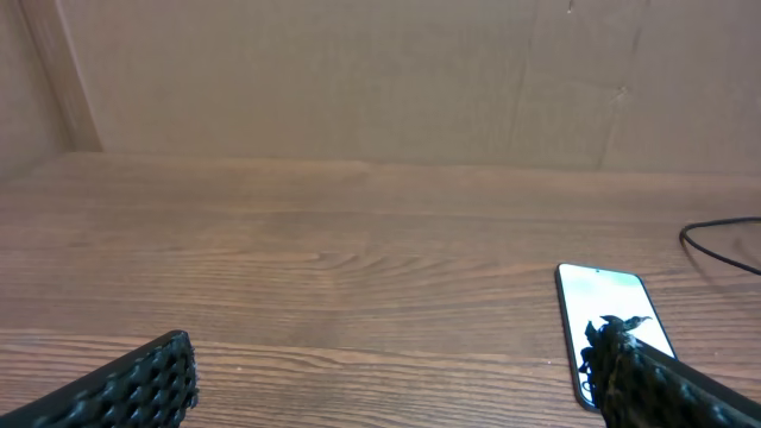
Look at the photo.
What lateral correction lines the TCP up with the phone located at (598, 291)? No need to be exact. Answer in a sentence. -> The TCP must translate sideways to align with the phone located at (598, 291), by 20 cm to the right.
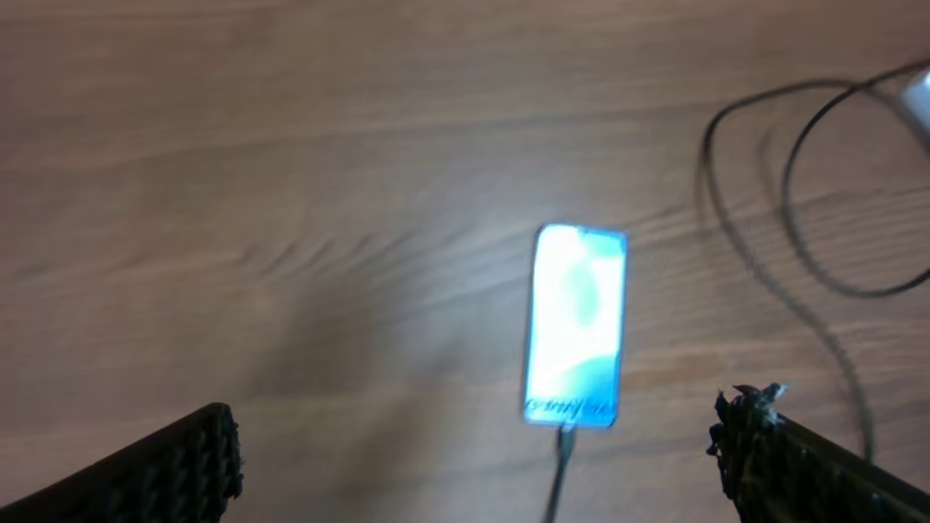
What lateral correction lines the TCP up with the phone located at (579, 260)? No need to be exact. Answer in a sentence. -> The TCP must translate sideways to align with the phone located at (579, 260), by 9 cm to the right.
